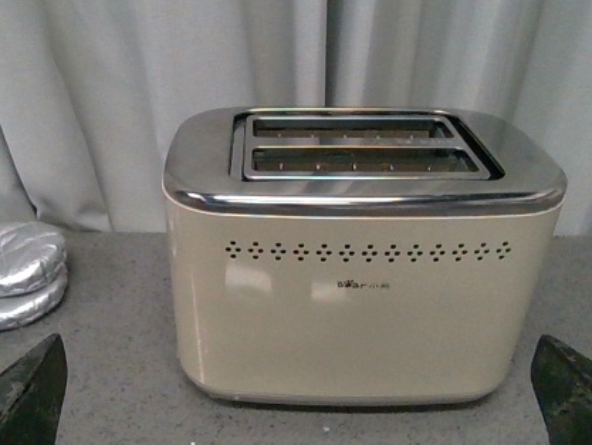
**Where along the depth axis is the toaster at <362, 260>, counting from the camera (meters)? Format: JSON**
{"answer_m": 0.339}

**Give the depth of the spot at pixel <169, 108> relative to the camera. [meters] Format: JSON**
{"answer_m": 0.532}

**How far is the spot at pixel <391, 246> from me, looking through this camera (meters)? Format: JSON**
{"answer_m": 0.335}

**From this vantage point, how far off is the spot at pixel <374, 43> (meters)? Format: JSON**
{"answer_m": 0.543}

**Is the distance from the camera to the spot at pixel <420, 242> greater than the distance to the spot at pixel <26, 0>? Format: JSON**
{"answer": false}

